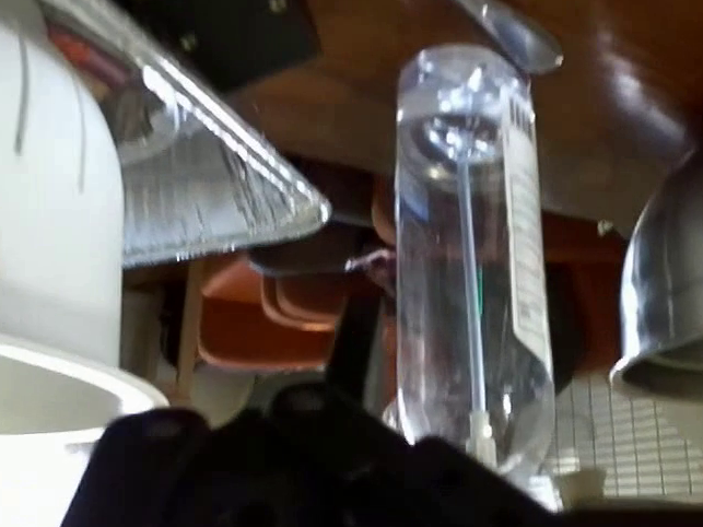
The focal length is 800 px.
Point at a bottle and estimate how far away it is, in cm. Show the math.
Pixel: (471, 257)
Opposite edges: (394, 266), (543, 264)
Size in the image = sqrt((543 - 394)^2 + (266 - 264)^2) = 149 px
Physical size: about 6.6 cm
Distance = focal length * physical size / size in the image = 800 * 6.6 / 149 = 35.4 cm
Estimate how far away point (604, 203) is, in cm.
56.3
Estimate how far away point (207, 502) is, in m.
0.107
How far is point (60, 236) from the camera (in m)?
0.258
